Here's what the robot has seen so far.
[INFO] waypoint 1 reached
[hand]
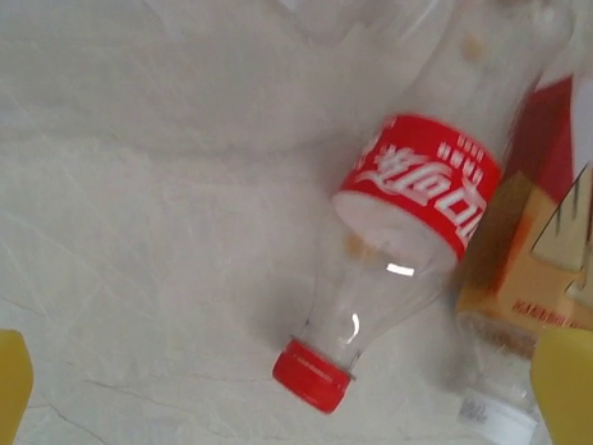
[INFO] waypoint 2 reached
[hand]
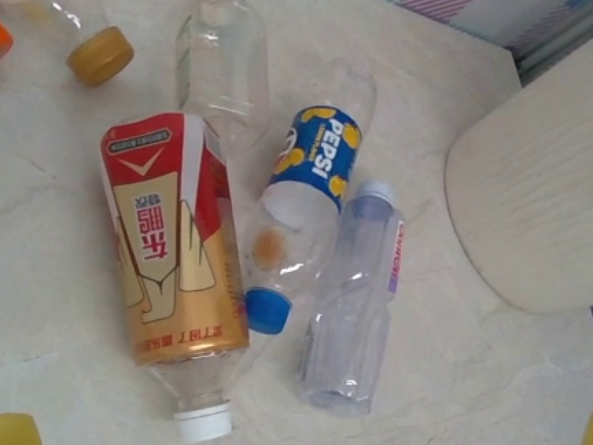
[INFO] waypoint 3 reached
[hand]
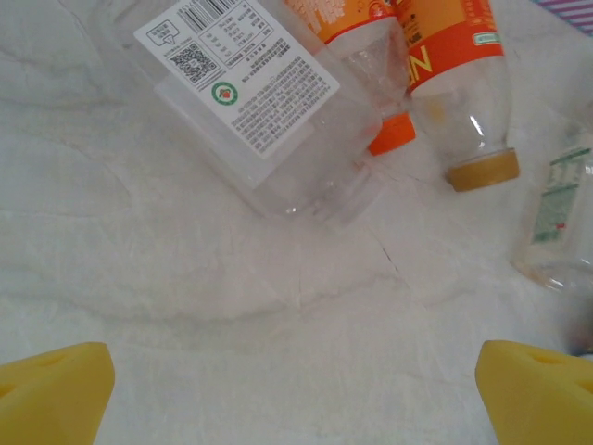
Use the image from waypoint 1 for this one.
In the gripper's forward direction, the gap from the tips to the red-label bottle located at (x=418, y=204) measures 10.6 centimetres.
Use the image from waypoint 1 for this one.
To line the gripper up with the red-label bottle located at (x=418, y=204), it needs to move 5.6 centimetres right.
